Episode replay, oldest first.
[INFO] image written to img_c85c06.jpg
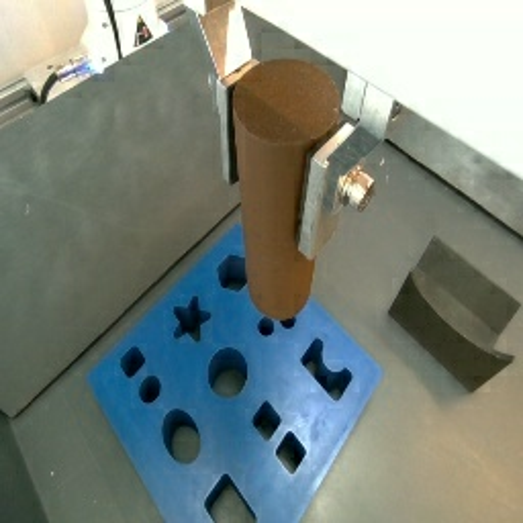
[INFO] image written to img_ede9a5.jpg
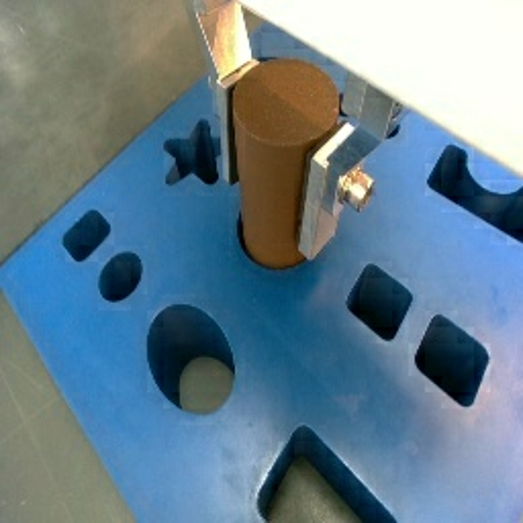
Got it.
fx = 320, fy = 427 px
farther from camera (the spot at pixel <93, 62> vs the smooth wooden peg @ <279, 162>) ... the spot at pixel <93, 62>
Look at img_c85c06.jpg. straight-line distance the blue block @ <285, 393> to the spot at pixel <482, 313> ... 29.6 centimetres
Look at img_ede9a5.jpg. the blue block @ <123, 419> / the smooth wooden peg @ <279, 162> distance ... 9.9 centimetres
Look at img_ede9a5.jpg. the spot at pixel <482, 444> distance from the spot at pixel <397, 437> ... 3.0 centimetres
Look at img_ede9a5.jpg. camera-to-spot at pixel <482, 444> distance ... 11.4 centimetres
